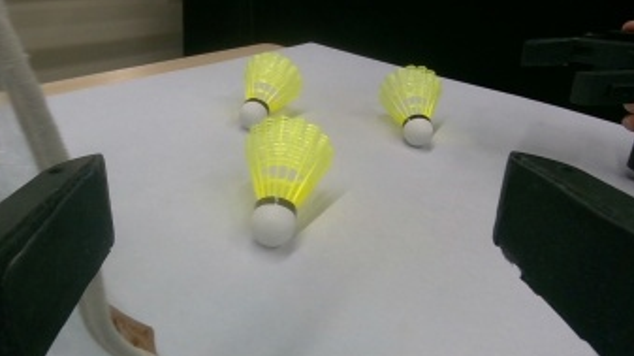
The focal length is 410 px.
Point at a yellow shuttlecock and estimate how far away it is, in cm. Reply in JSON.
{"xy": [286, 145], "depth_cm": 26.6}
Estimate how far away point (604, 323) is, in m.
0.066
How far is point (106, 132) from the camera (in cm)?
36.3
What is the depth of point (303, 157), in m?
0.265
